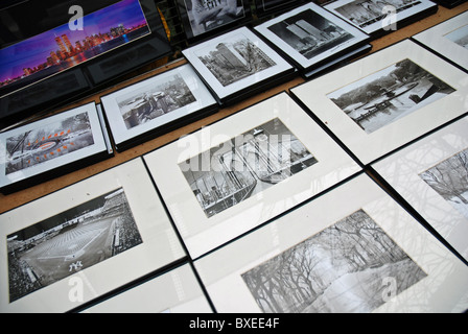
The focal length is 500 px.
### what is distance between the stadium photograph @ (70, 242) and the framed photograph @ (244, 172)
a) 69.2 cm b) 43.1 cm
b

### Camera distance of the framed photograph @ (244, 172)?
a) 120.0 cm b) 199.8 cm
a

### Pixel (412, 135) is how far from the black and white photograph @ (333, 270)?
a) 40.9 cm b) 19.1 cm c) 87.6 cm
a

